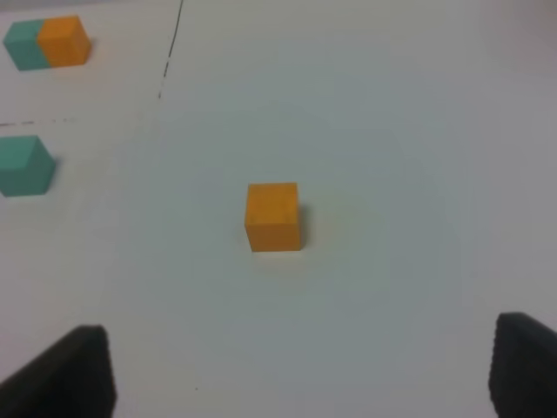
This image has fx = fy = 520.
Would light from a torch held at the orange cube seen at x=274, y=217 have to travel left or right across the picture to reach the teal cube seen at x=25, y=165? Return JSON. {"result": "left"}
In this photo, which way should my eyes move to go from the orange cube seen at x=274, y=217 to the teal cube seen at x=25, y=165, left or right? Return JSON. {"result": "left"}
